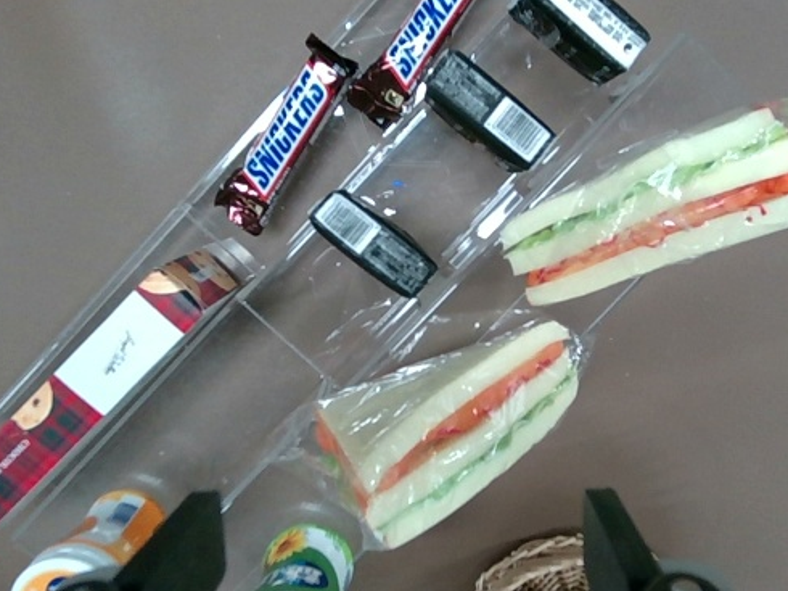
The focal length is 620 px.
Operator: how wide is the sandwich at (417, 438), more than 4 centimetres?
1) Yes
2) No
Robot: 1
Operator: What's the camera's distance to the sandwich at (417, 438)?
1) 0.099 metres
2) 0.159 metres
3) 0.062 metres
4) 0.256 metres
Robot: 4
